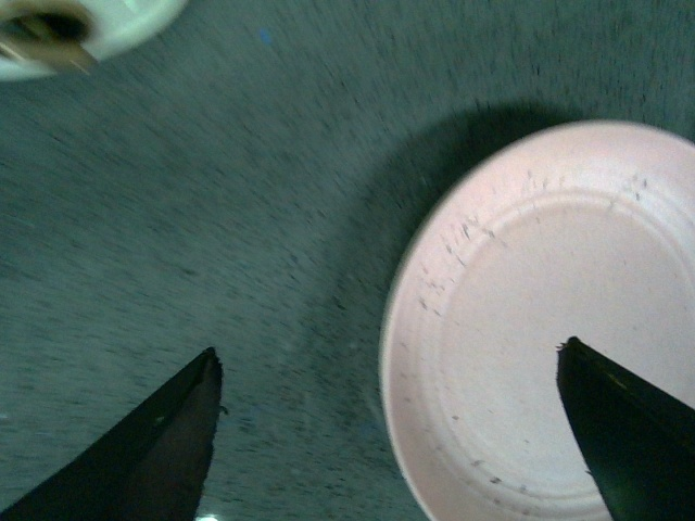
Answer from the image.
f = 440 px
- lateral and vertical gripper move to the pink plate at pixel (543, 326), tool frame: right 4 inches, down 3 inches
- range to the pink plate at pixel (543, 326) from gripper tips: 7 inches
